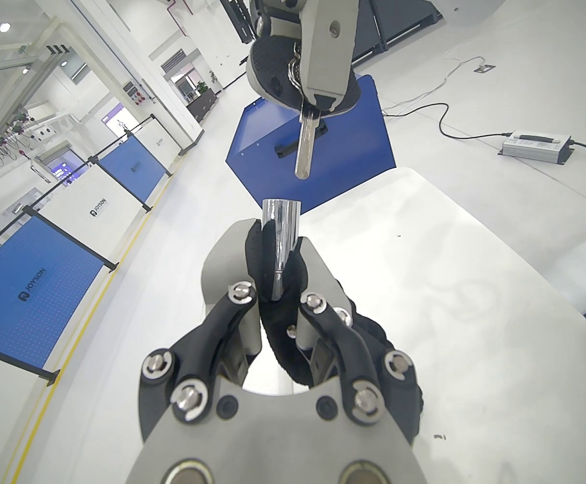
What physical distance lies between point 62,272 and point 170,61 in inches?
230.13

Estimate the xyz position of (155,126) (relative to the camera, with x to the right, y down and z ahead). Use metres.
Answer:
(-3.195, -2.679, 5.144)

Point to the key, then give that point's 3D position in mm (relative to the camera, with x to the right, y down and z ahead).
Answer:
[304, 142], at (6, -50, 118)

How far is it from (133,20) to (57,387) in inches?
271.03

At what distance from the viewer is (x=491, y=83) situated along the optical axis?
1668 mm

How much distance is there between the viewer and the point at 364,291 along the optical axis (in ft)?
1.367

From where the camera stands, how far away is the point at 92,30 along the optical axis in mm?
3611

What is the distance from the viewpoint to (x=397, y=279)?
1.316 feet

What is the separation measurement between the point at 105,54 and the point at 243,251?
6.318m

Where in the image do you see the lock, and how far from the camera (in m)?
(279, 235), 0.111 m

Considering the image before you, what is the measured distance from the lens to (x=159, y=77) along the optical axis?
15.867ft

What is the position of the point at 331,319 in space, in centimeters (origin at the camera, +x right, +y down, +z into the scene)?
(1.4, 2.7, 8.2)

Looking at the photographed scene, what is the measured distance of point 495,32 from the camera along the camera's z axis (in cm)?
216.8

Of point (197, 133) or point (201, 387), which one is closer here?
point (201, 387)

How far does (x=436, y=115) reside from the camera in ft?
5.747

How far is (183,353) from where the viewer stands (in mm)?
75

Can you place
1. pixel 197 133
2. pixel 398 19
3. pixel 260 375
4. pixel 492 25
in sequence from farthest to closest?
pixel 197 133 → pixel 398 19 → pixel 492 25 → pixel 260 375

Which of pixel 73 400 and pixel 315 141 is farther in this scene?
pixel 73 400

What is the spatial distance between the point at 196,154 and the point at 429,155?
5035 mm
